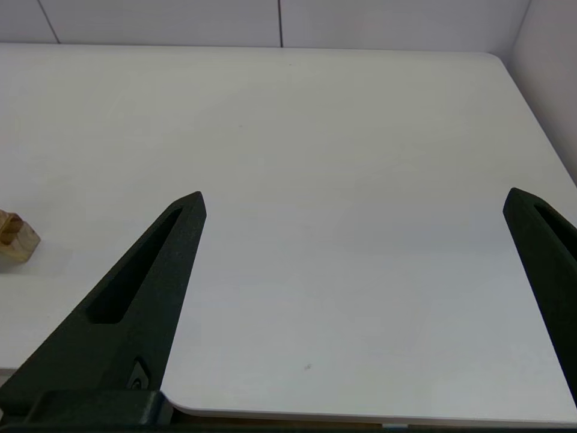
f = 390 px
> Looking at this photo, what's the depth of the surface at 235,112, in m?
0.583 meters.
> Camera-to-surface at 514,109 range, in m?
0.564 meters.
> The surface at 462,411 is how far from the camera, in m?
0.284 meters.
> What distance is the surface at 242,225 from the camera at, in m?
0.428 meters.
> Between the surface at 183,29 and the surface at 402,125, which is at greater depth?
The surface at 183,29.
> depth of the surface at 413,246
Report lengths in m.
0.394 meters.
> Using depth, how far is the surface at 183,29 from the surface at 235,112, in m?
0.243 meters.
